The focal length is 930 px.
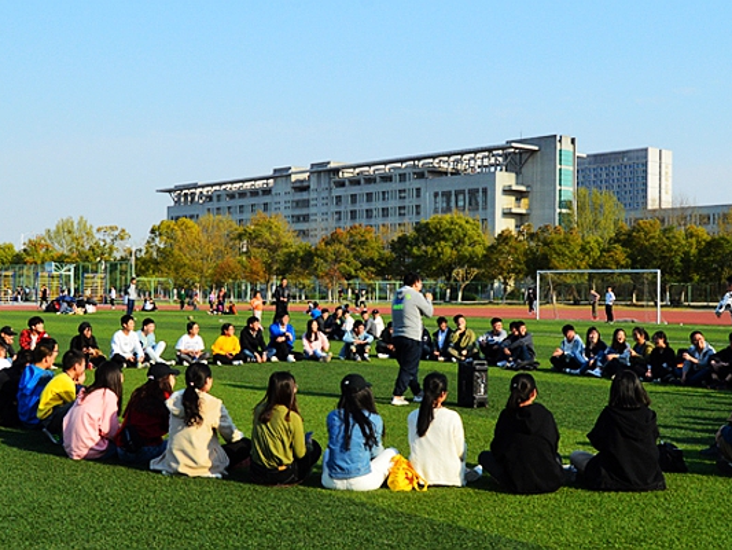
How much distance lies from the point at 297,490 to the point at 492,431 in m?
3.67

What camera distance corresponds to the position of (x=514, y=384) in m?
7.43

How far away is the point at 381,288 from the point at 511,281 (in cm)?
1118

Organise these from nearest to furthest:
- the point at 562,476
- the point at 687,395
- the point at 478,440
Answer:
the point at 562,476 < the point at 478,440 < the point at 687,395

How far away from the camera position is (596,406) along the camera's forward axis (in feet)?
42.2

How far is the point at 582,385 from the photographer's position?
612 inches

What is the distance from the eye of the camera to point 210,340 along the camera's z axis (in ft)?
88.5

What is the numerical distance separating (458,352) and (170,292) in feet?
187

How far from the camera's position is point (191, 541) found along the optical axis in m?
6.14

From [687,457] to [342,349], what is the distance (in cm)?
1242

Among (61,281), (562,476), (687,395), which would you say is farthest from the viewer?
(61,281)

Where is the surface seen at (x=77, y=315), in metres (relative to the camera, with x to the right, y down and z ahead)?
(-13.54, 1.91, 44.02)

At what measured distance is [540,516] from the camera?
6.76 metres

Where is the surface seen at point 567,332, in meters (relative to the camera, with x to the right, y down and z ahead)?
(3.88, 1.10, 17.67)

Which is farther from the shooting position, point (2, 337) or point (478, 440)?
point (2, 337)

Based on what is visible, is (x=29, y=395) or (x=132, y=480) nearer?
(x=132, y=480)

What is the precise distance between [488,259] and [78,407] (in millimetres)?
68562

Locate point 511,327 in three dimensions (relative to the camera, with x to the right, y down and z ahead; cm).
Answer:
(299, 109, 1889)

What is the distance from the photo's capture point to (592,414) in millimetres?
12071

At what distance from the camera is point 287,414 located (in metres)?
7.63

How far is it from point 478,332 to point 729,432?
2445 centimetres

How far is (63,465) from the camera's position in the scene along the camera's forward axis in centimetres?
861

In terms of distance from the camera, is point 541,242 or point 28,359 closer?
point 28,359
